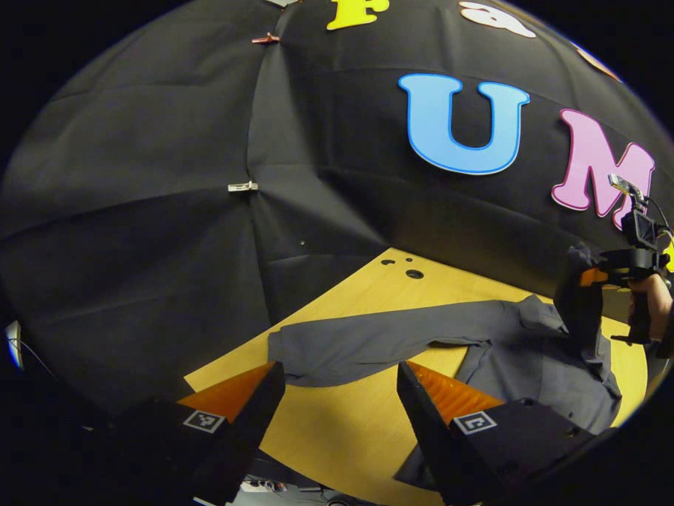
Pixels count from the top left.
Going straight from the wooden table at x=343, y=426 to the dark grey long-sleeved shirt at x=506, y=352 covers 14.3 inches.
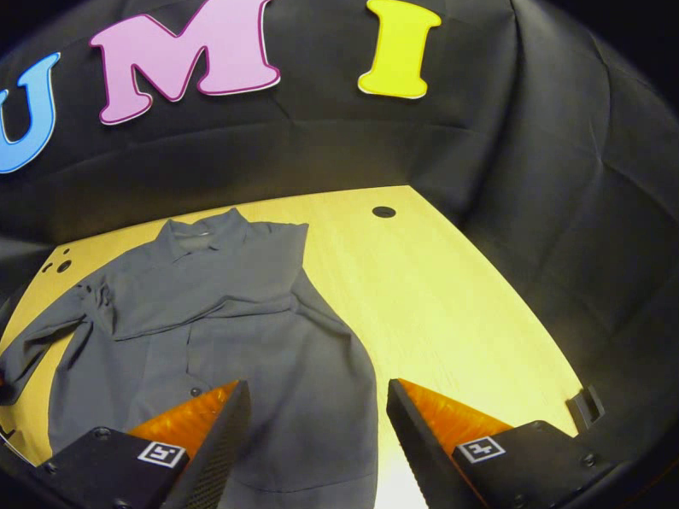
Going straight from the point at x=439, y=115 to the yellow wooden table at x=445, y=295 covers 18.9 inches.
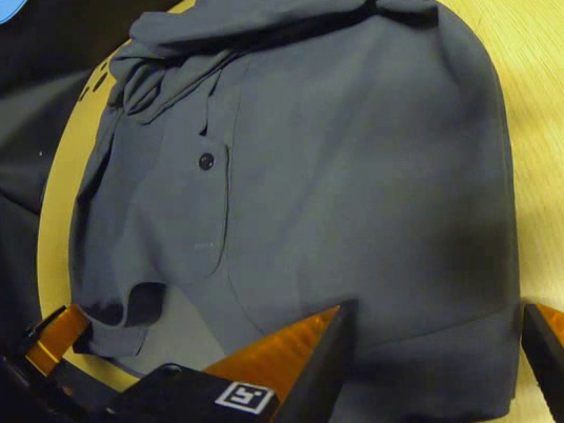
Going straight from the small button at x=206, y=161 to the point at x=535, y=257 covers 9.6 inches.
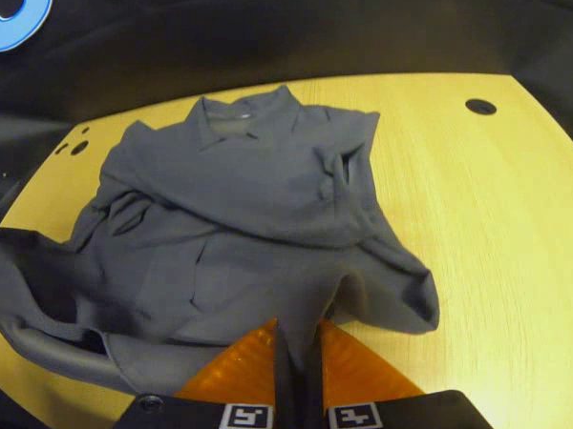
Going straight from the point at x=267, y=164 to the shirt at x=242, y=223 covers 5.2 inches.
